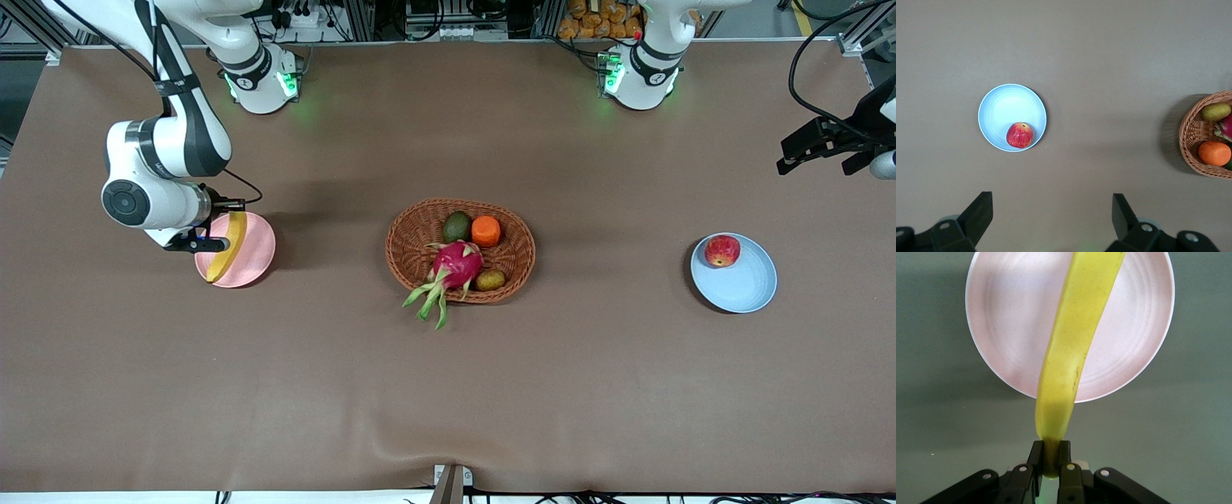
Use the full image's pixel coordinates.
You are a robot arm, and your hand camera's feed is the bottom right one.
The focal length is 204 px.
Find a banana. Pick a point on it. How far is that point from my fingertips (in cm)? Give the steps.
Where the fingertips would meet: pixel (1051, 452), depth ≈ 16.4 cm
Banana: pixel (1075, 341), depth ≈ 14.4 cm
Forward = object depth - fingertip depth = 14.4 - 16.4 = -2.0 cm
Right of the fingertips ≈ 1.8 cm
Down from the fingertips ≈ -8.6 cm
Distance = √(forward² + right² + down²) = √((-2.0)² + 1.8² + (-8.6)²) = 9.0 cm
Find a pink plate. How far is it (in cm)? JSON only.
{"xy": [1001, 331], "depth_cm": 21.3}
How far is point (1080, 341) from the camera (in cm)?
14.4
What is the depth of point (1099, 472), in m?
0.112
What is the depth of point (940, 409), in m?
0.275
